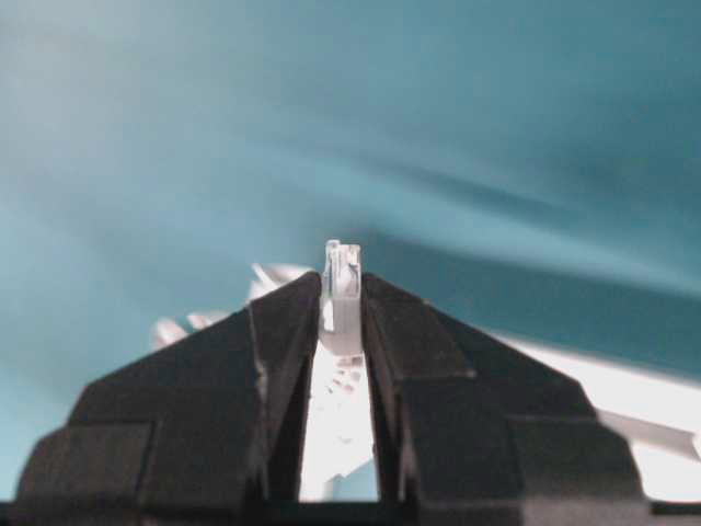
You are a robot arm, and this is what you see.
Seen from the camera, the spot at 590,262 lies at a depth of 217 mm.
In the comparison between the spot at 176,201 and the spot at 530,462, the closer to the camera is the spot at 530,462.
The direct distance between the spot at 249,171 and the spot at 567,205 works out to 123 mm.
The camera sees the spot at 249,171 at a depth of 280 mm.
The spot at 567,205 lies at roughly 222 mm from the camera.
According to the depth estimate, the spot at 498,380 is 87 mm from the camera.
